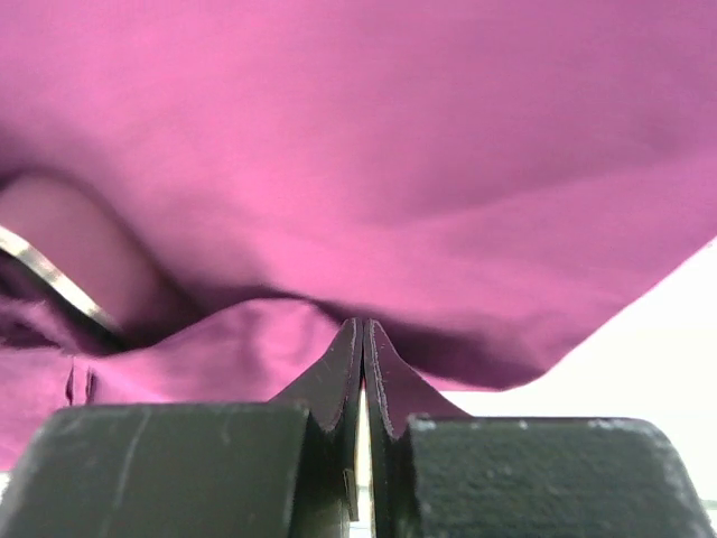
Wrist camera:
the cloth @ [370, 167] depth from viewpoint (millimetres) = 155
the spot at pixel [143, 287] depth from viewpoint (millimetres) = 212
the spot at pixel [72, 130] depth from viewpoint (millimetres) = 175
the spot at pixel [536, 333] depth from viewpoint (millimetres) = 185
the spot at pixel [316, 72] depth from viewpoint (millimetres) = 137
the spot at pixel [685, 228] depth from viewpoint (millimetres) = 146
